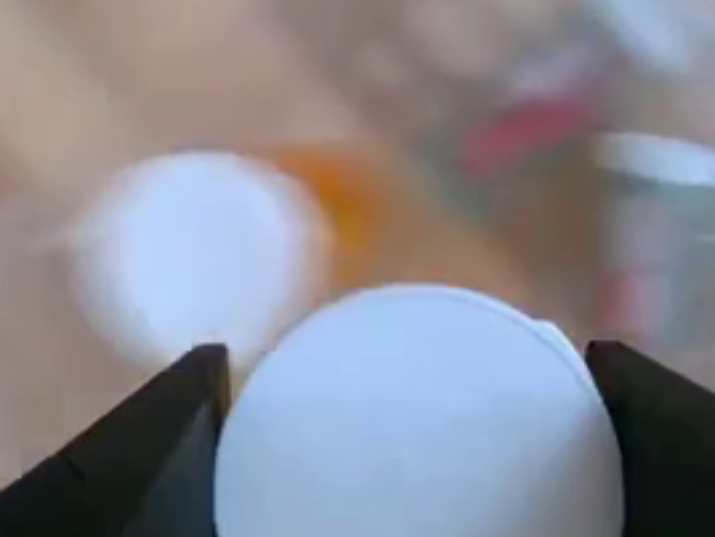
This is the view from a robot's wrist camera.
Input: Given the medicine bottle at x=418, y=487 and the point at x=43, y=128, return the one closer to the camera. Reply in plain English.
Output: Between the medicine bottle at x=418, y=487 and the point at x=43, y=128, the one closer to the camera is the medicine bottle at x=418, y=487.
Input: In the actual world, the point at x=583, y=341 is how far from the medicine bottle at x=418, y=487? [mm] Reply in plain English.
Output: distance from the point at x=583, y=341 to the medicine bottle at x=418, y=487 is roughly 148 mm
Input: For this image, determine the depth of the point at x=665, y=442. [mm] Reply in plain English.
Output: In camera coordinates, the point at x=665, y=442 has a depth of 84 mm.
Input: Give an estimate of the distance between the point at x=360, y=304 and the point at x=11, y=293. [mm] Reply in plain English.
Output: The Euclidean distance from the point at x=360, y=304 to the point at x=11, y=293 measures 206 mm.
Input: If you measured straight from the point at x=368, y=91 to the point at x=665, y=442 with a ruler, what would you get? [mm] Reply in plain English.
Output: Measured point to point, the point at x=368, y=91 and the point at x=665, y=442 are 158 mm apart.
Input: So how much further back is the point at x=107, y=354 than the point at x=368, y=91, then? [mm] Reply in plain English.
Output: The additional distance from the camera to the point at x=107, y=354, beyond the point at x=368, y=91, is 37 mm.
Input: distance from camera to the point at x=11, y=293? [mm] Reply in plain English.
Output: The point at x=11, y=293 has a depth from the camera of 267 mm.
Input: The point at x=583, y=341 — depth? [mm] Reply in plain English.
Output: The depth of the point at x=583, y=341 is 227 mm.
